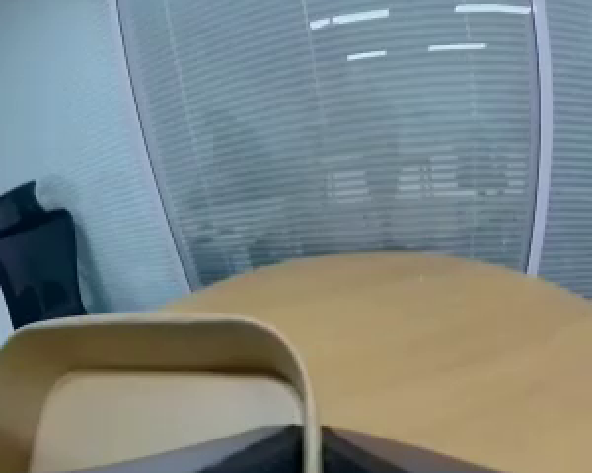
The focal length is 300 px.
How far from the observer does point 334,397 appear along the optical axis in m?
0.343

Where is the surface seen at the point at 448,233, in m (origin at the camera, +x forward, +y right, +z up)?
(0.752, 0.412, 0.016)

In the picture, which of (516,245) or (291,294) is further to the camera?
(516,245)

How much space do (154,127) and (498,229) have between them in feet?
3.416

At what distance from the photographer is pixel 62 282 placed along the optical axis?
1.040 m

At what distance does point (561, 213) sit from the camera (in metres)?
0.633

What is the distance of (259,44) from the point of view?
0.720m

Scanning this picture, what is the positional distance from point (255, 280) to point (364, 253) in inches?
11.86

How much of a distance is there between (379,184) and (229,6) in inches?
24.31

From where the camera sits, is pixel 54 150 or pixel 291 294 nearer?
pixel 291 294

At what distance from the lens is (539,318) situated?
39.7cm

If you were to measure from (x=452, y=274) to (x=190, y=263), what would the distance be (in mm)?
831

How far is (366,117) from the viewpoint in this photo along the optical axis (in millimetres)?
717

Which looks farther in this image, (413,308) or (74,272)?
(74,272)

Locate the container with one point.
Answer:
(141, 410)

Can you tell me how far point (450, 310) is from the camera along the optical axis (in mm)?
477

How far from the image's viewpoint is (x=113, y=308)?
1235mm

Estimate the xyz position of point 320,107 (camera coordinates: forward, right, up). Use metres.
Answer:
(0.738, 0.060, 0.329)
